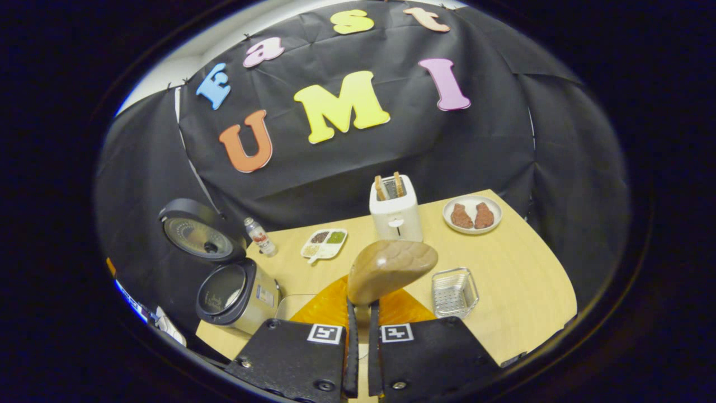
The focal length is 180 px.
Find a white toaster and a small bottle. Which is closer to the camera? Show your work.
White toaster: at (396, 210), depth ≈ 44.5 cm
Small bottle: at (260, 236), depth ≈ 61.4 cm
Comparison: 44.5 < 61.4
Closer: white toaster
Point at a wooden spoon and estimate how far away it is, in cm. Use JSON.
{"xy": [391, 267], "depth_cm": 6.9}
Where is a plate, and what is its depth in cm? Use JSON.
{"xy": [472, 214], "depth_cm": 51.8}
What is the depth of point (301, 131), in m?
0.709
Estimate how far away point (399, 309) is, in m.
0.087
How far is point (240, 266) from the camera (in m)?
0.371
